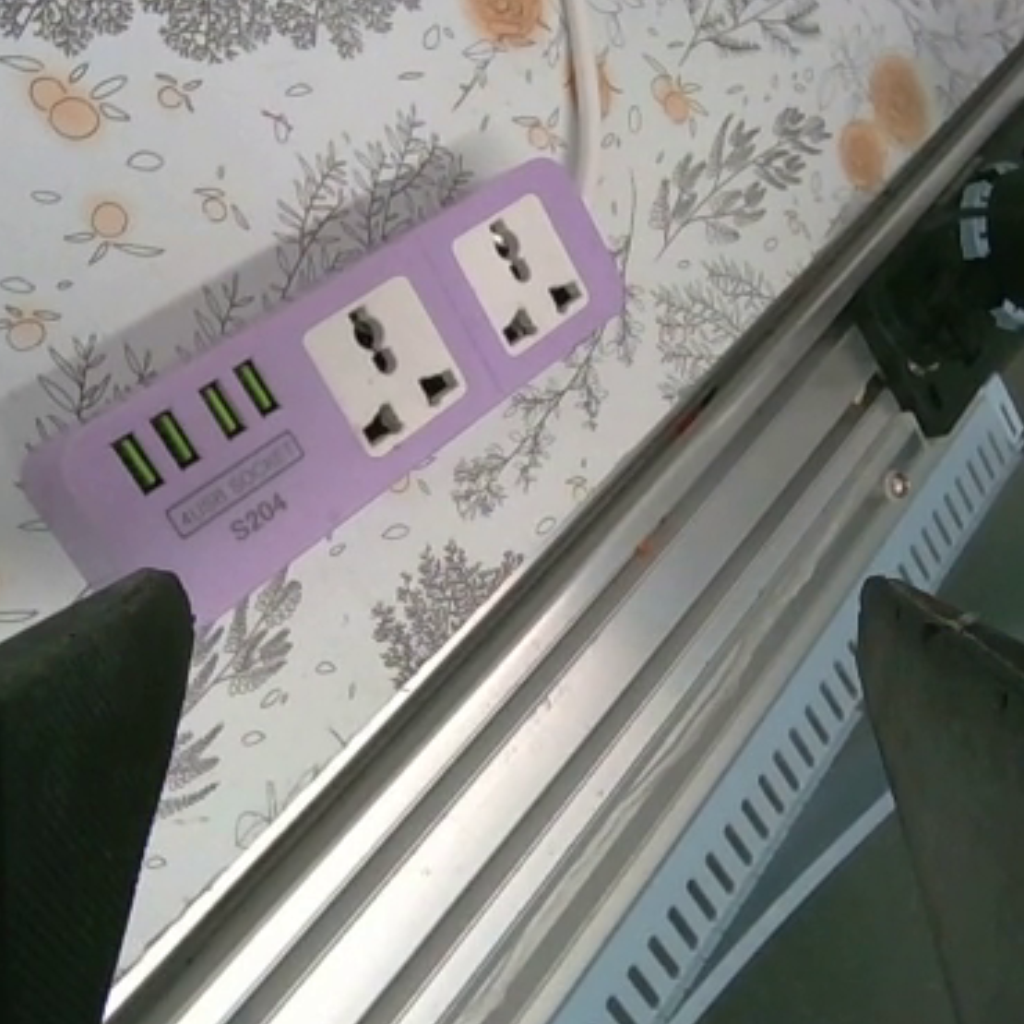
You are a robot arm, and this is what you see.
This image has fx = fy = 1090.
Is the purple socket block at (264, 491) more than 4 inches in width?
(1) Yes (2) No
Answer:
(2) No
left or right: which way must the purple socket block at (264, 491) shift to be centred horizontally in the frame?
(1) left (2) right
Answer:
(2) right
